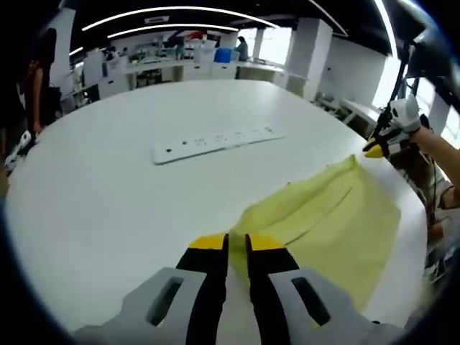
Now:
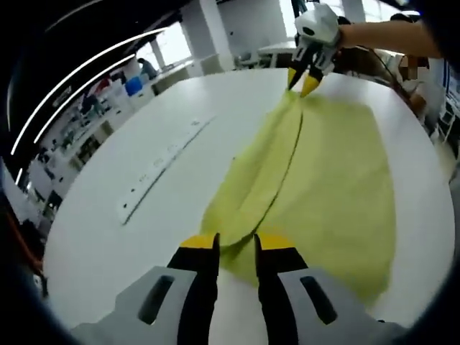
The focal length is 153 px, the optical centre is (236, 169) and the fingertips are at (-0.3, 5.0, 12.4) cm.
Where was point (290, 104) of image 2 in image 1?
[349, 169]
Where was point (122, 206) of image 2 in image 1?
[165, 149]
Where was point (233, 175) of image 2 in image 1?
[281, 195]
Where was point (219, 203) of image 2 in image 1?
[256, 211]
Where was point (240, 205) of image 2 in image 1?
[272, 224]
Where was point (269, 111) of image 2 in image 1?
[331, 164]
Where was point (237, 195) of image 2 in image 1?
[273, 214]
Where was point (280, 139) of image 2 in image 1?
[330, 191]
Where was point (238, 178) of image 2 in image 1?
[283, 201]
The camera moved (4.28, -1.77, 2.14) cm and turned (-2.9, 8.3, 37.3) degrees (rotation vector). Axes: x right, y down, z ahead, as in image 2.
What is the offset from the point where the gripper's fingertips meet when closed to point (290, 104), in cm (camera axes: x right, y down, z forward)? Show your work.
Match in image 1: (349, 169)
Lens distortion: too large to triangulate
Estimated depth: about 27.6 cm
Right of the camera: about 10.9 cm
Down from the camera: about -13.2 cm
From the fingertips = (right, down, depth) - fingertips = (10.9, -13.2, 27.6) - (-0.3, 5.0, 12.4) = (11.2, -18.2, 15.2) cm
Between the fingers? no
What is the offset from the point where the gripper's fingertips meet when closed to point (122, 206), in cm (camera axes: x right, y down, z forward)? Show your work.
Match in image 1: (165, 149)
Lens distortion: too large to triangulate
Estimated depth: about 21.3 cm
Right of the camera: about -20.6 cm
Down from the camera: about 6.7 cm
From the fingertips = (right, down, depth) - fingertips = (-20.6, 6.7, 21.3) - (-0.3, 5.0, 12.4) = (-20.3, 1.7, 8.9) cm
Between the fingers? no
